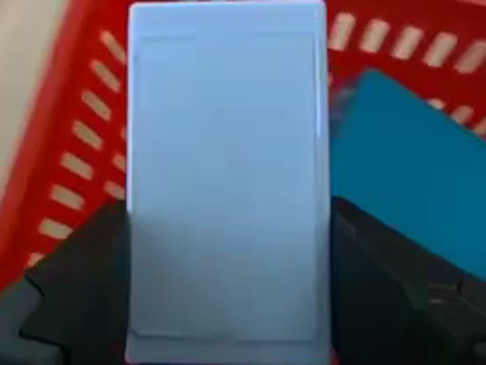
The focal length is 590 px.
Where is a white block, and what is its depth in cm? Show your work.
Position in the image: (226, 192)
Edges: (127, 183), (329, 183)
Apparent span = 329 − 127 = 202 px
Actual span ≈ 3.4 cm
Depth = focal length × actual span / apparent span = 590 × 3.4 / 202 = 9.9 cm
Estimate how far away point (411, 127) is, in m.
0.13
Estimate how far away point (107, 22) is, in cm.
12.5
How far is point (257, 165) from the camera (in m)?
0.10
